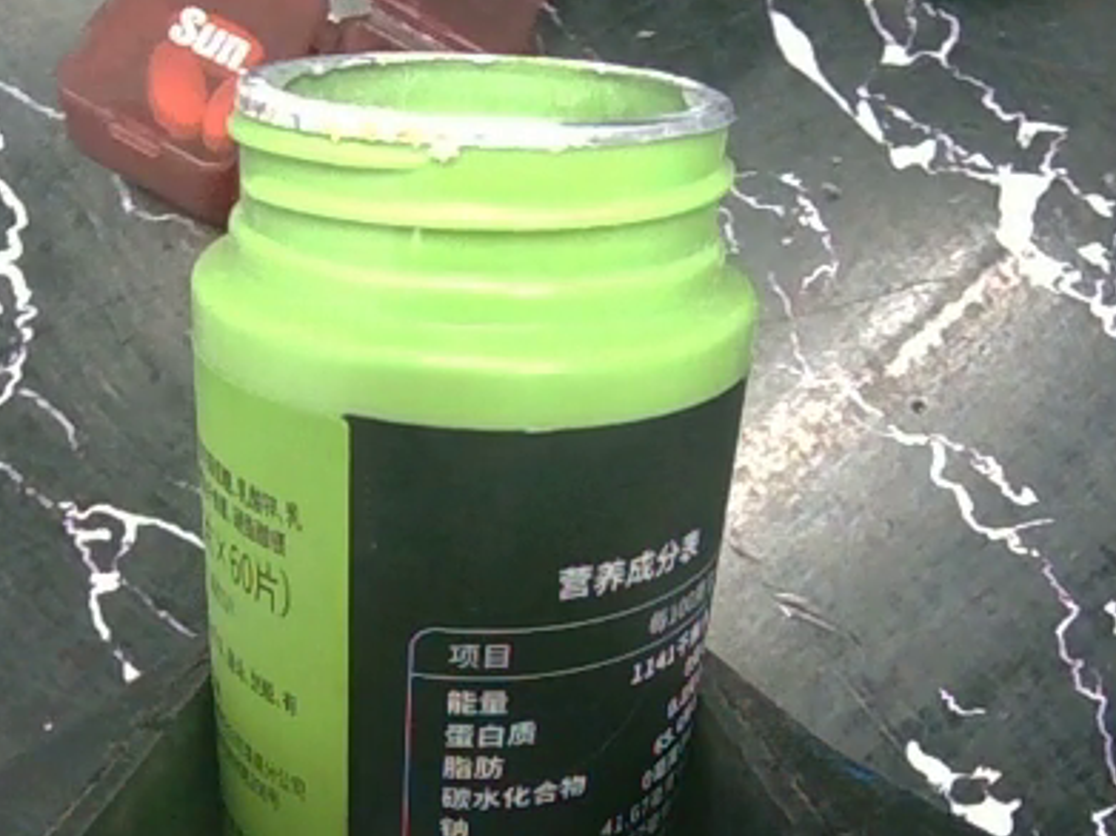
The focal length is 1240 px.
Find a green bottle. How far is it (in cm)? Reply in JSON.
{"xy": [478, 309], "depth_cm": 8.8}
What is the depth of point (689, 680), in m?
0.11
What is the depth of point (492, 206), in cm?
8.5
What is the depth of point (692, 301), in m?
0.10
